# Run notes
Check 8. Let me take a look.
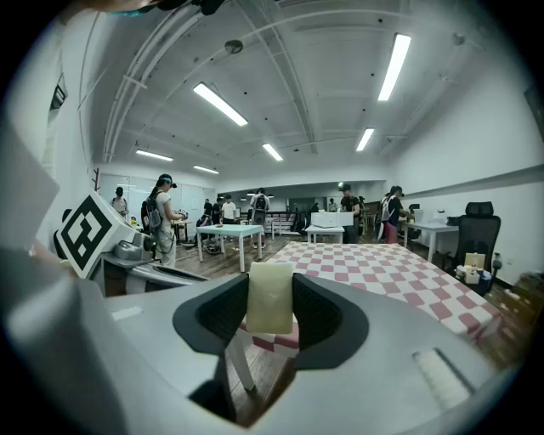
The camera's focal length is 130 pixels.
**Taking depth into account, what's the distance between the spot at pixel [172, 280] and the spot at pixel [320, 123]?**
I get 427 centimetres.

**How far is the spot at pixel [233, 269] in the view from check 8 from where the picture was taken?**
About 225 centimetres.

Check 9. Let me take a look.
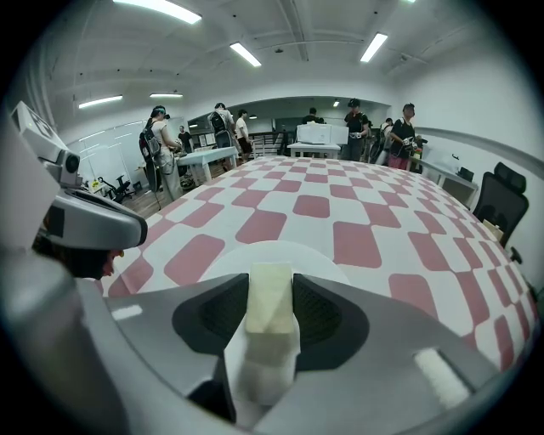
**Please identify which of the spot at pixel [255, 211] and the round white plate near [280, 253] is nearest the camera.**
It's the round white plate near [280, 253].

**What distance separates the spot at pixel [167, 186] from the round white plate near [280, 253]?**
About 222 centimetres apart.

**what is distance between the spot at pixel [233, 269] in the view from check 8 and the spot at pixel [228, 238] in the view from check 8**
Close to 270 centimetres.

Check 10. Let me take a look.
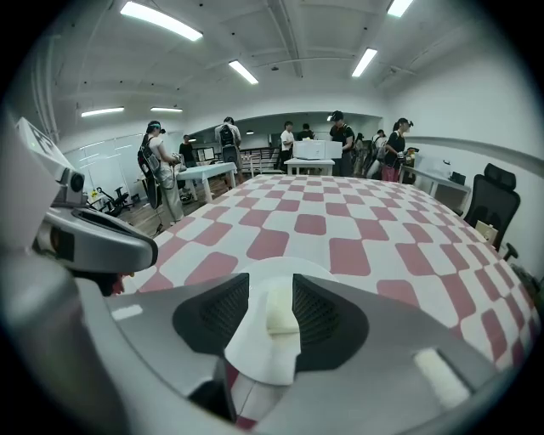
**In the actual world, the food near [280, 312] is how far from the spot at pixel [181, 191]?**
Looks like 429 centimetres.

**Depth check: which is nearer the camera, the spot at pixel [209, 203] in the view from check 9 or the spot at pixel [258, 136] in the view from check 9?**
Closer: the spot at pixel [209, 203] in the view from check 9

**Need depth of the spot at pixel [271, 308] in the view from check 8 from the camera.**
About 9 centimetres from the camera.

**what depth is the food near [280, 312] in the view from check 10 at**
12 centimetres from the camera.

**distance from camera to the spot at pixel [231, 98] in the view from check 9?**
Approximately 355 centimetres.

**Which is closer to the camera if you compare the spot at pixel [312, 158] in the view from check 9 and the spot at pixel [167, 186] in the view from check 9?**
The spot at pixel [312, 158] in the view from check 9 is closer to the camera.

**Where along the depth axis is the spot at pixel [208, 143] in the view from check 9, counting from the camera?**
About 424 centimetres.

